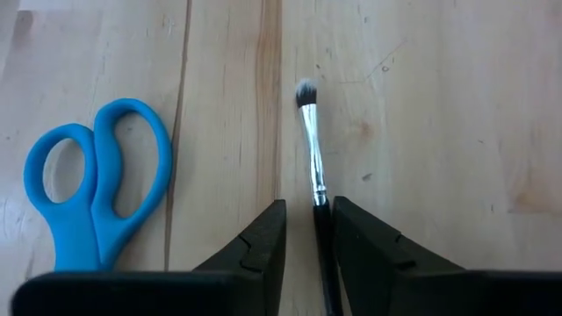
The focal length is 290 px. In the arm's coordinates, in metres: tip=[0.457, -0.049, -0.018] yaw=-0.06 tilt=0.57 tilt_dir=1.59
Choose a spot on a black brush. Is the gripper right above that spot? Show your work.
Black brush: at (309, 140)
Spot straight below the gripper: (309, 210)
Gap right in the picture ≈ 0.000 m
Gap up in the picture ≈ 0.027 m
Picture right, in the arm's axes = (cos(yaw), sin(yaw)) = (cos(-0.06), sin(-0.06)) = (0.998, -0.060)
Picture up, in the arm's axes = (-sin(yaw), cos(yaw)) = (0.060, 0.998)
Move = gap right × picture right + gap up × picture up = 0.000 × (0.998, -0.060) + 0.027 × (0.060, 0.998) = (0.002, 0.027) m
New position = tip + move = (0.457, -0.049) + (0.002, 0.027) = (0.459, -0.022) m
Length of the move = √(0.002² + 0.027²) = 0.027 m
Lined up (within 0.02 m)? 0.027 ≥ 0.02, so no
